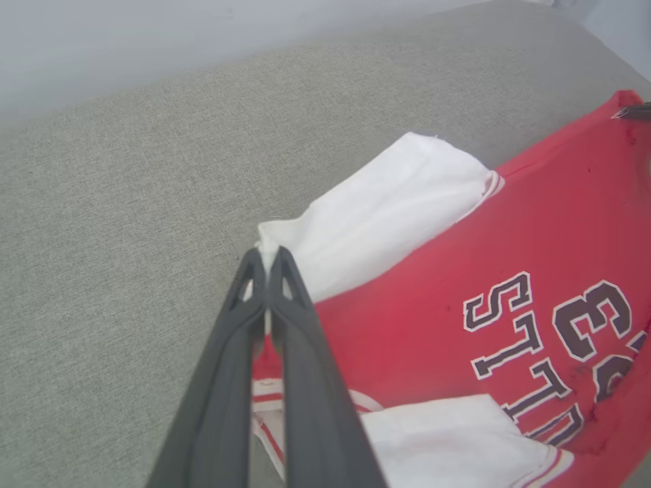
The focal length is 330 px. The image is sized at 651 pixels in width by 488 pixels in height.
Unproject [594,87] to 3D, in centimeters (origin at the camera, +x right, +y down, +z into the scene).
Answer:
(33.1, -19.3, 43.0)

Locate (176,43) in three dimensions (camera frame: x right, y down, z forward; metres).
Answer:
(-0.210, -0.287, 0.437)

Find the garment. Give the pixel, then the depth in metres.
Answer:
(532, 223), 0.303 metres

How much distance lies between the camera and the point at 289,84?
0.332 m

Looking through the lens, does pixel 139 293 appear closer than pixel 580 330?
Yes

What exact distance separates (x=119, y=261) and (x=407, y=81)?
13.12 inches

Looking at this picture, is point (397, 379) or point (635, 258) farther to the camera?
point (635, 258)

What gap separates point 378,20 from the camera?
2.030ft

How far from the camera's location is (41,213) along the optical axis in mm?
218

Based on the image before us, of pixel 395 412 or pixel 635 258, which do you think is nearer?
pixel 395 412

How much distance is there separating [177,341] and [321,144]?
0.655ft

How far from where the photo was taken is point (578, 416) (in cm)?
24.5

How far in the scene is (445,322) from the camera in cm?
24.7

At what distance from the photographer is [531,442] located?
0.215 metres

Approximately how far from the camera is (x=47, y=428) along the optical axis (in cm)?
16.7

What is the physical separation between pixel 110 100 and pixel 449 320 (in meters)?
0.353

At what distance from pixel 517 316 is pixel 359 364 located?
12.8cm

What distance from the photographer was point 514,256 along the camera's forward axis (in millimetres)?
284
